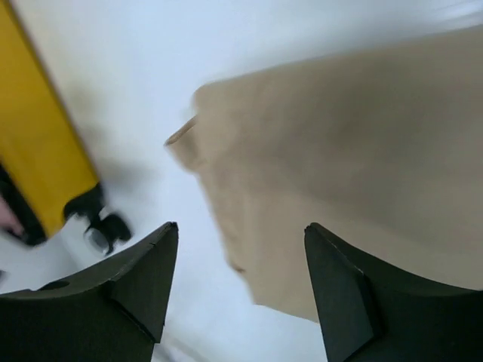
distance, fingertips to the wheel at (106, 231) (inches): 14.4
